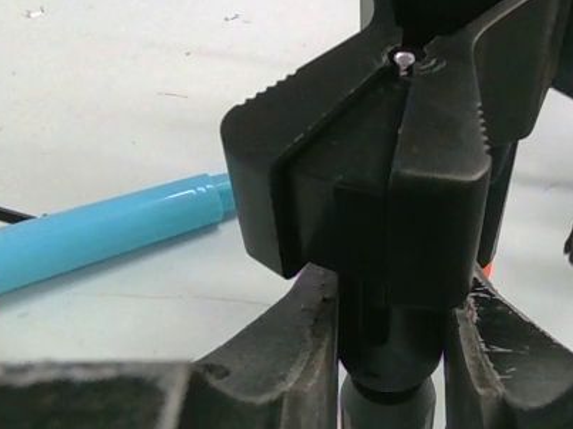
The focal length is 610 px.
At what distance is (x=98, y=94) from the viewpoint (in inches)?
20.81

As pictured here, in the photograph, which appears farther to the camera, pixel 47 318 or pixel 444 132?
pixel 47 318

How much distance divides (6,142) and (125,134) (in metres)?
0.081

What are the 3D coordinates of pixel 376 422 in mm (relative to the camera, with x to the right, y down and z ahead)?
(20, 46, 138)

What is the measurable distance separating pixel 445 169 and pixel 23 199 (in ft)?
1.337

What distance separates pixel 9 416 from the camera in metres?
0.036

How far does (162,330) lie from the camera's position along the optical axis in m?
0.353

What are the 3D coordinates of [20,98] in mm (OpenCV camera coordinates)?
(-205, -93, 527)

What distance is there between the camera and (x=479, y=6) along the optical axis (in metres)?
0.109

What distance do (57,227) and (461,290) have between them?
320 millimetres

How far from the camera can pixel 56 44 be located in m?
0.591

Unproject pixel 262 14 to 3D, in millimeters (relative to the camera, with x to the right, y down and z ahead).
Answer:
(-23, -203, 627)

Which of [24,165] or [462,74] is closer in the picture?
[462,74]

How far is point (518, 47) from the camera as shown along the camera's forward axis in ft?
0.357

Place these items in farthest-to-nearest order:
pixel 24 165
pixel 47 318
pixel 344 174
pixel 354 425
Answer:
pixel 24 165 > pixel 47 318 > pixel 354 425 > pixel 344 174

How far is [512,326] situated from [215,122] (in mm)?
421

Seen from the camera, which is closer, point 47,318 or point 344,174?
point 344,174

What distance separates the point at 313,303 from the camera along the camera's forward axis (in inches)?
4.19

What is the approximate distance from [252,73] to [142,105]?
3.78 inches

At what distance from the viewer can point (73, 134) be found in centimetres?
48.8

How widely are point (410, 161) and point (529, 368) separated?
0.030 metres

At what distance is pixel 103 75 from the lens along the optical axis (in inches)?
21.57

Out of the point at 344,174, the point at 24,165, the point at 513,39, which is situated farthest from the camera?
the point at 24,165
